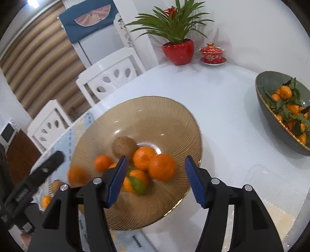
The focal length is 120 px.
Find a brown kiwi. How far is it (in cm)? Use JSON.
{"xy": [124, 147], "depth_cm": 22.6}
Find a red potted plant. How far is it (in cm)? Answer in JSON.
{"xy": [178, 48], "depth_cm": 42.8}
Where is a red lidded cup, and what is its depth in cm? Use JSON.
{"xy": [212, 53], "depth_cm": 36.1}
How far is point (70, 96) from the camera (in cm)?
137.3
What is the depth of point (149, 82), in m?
0.477
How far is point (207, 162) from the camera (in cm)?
20.0
